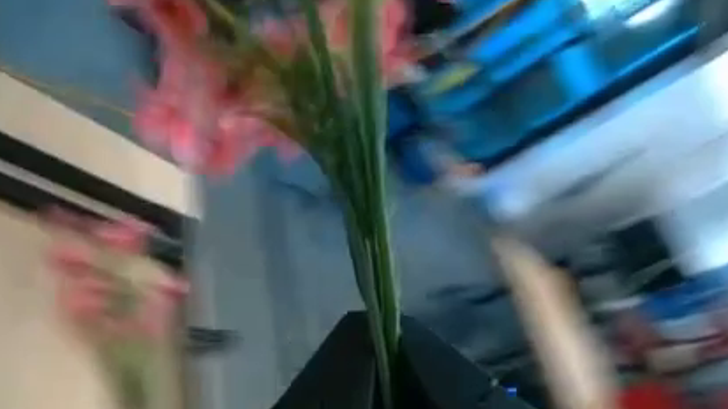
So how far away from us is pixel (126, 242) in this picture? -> 64.8 cm
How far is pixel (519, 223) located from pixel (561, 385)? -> 368.3 cm
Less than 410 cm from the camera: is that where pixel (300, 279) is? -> Yes
